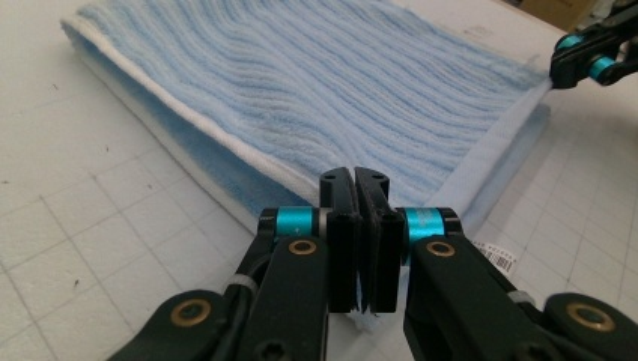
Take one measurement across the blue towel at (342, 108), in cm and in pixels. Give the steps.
Physical span: about 25.3 cm
Edges: (146, 108), (533, 108)
Span in the image = 533 - 146 = 387 px
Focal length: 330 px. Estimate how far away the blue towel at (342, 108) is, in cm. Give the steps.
Depth = focal length * physical span / span in the image = 330 * 25.3 / 387 = 21.6 cm
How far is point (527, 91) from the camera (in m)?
0.250
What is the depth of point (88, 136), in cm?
15.9
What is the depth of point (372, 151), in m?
0.187
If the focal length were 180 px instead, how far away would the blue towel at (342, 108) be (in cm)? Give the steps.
Depth = focal length * physical span / span in the image = 180 * 25.3 / 387 = 11.8 cm
